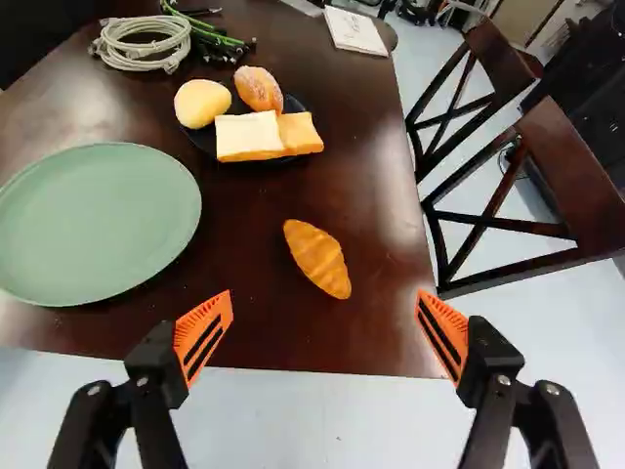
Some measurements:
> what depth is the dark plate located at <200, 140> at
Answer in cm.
The camera is 40.9 cm from the dark plate located at <200, 140>.
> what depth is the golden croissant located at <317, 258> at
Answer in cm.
The camera is 31.8 cm from the golden croissant located at <317, 258>.
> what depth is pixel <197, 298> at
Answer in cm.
The camera is 30.0 cm from pixel <197, 298>.
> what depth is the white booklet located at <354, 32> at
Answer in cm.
The camera is 71.9 cm from the white booklet located at <354, 32>.
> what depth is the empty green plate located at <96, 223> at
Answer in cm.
The camera is 30.6 cm from the empty green plate located at <96, 223>.
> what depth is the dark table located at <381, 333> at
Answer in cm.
The camera is 32.9 cm from the dark table located at <381, 333>.
